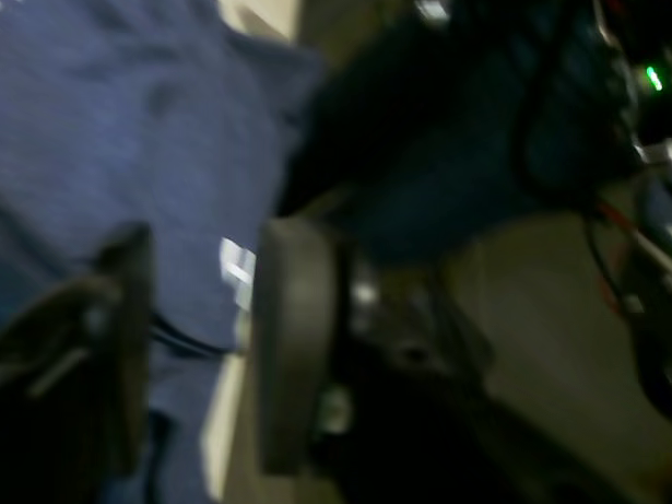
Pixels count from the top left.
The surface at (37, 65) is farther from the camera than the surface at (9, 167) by 3.4 centimeters.
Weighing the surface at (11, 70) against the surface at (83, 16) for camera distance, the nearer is the surface at (11, 70).
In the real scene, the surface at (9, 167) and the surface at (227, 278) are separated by 11.9 centimeters, point to point.
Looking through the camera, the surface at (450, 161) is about 72.9 centimeters away.
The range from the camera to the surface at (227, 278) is 29.6 centimeters.
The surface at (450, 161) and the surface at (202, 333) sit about 51.6 centimeters from each other.
